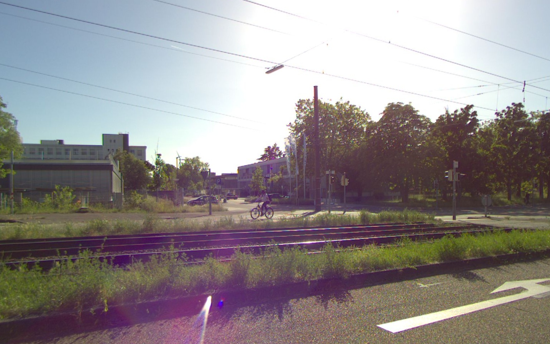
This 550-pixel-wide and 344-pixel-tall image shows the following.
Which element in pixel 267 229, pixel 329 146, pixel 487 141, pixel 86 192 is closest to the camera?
pixel 267 229

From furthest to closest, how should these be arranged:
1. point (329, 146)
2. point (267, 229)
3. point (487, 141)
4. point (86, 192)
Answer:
point (329, 146)
point (487, 141)
point (86, 192)
point (267, 229)

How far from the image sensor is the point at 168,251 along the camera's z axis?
27.2ft

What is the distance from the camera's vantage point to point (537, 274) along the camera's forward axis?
22.5 feet

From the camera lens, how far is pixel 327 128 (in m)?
60.0

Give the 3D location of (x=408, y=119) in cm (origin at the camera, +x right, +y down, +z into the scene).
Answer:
(1662, -622, 4823)

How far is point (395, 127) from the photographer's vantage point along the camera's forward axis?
157 ft

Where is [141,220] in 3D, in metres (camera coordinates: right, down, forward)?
(-4.43, 1.54, 12.29)

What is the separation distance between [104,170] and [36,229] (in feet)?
114

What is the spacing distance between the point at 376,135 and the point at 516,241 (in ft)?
142

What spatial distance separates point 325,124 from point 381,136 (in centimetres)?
1485

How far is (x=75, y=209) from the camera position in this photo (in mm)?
22760

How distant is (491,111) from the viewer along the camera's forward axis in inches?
2216

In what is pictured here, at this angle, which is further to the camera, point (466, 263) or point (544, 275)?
point (466, 263)

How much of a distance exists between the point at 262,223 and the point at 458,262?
8059 mm

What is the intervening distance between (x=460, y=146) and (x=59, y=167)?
46.4m

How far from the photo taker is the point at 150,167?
106 feet

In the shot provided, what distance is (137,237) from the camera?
10.9 metres

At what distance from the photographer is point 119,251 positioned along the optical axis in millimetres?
8249

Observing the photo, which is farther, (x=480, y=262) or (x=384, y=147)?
(x=384, y=147)

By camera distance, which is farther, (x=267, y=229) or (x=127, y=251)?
(x=267, y=229)

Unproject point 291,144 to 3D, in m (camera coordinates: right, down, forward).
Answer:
(2.49, -3.96, 57.40)

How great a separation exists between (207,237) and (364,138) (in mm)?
42293
